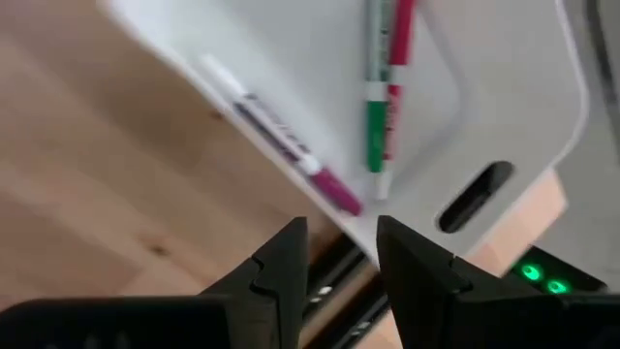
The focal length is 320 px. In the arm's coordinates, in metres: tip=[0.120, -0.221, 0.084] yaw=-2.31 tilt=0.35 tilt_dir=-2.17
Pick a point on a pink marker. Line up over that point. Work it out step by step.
Pink marker: at (276, 131)
Going straight down, the gripper lands at: (278, 158)
Gap right in the image ≈ -0.002 m
Gap up in the image ≈ 0.018 m
Image right, in the arm's axes = (cos(yaw), sin(yaw)) = (cos(-2.31), sin(-2.31)) = (-0.674, -0.739)
Image up, in the arm's axes = (-sin(yaw), cos(yaw)) = (0.739, -0.674)
Move = gap right × image right + gap up × image up = -0.002 × (-0.674, -0.739) + 0.018 × (0.739, -0.674) = (0.015, -0.011) m
Goal = tip + move = (0.120, -0.221) + (0.015, -0.011) = (0.135, -0.232) m
Length of the move = √(0.015² + (-0.011)²) = 0.019 m
Lined up to begin with (within 0.02 m)? 0.019 < 0.02, so yes
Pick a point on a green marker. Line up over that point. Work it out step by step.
Green marker: at (375, 72)
Going straight down, the gripper lands at: (278, 158)
Gap right in the image ≈ 0.059 m
Gap up in the image ≈ 0.052 m
Image right, in the arm's axes = (cos(yaw), sin(yaw)) = (cos(-2.31), sin(-2.31)) = (-0.674, -0.739)
Image up, in the arm's axes = (-sin(yaw), cos(yaw)) = (0.739, -0.674)
Move = gap right × image right + gap up × image up = 0.059 × (-0.674, -0.739) + 0.052 × (0.739, -0.674) = (-0.001, -0.079) m
Goal = tip + move = (0.120, -0.221) + (-0.001, -0.079) = (0.119, -0.300) m
Length of the move = √((-0.001)² + (-0.079)²) = 0.079 m
Lined up to begin with (within 0.02 m)? 0.079 ≥ 0.02, so no
